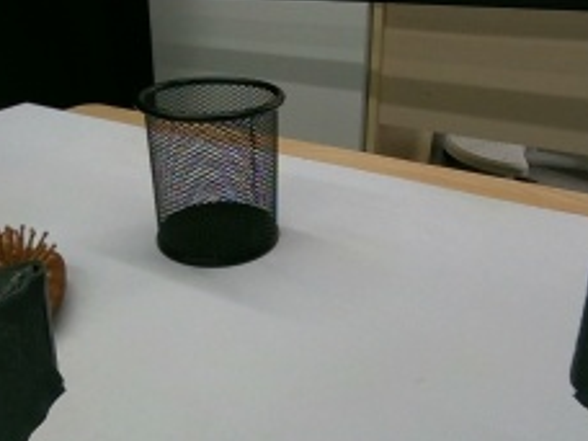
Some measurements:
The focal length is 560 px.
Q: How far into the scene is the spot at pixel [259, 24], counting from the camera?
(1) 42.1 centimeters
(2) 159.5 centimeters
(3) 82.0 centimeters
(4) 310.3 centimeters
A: (2)
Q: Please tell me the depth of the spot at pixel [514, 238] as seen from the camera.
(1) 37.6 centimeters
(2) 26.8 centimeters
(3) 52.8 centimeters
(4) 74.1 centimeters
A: (1)
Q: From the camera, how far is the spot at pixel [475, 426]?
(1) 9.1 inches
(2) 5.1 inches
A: (1)
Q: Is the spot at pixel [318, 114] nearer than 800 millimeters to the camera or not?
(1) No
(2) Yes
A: (1)
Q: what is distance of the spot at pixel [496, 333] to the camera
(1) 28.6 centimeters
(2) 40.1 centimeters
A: (1)
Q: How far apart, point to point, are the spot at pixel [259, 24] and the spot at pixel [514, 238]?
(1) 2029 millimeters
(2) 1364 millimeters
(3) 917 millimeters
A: (2)
